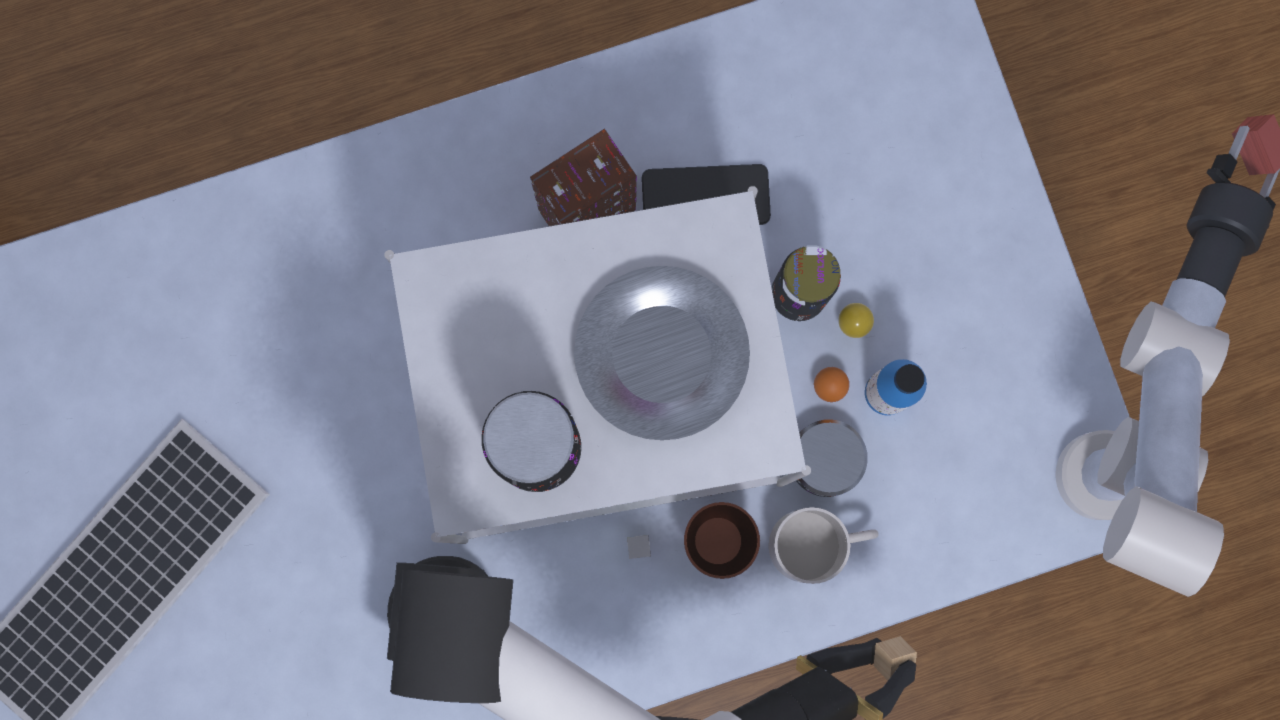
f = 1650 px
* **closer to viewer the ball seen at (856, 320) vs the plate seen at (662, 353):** plate
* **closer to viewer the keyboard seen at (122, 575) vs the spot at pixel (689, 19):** keyboard seen at (122, 575)
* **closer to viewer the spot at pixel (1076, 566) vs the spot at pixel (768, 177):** spot at pixel (768, 177)
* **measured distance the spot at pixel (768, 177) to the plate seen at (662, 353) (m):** 0.38
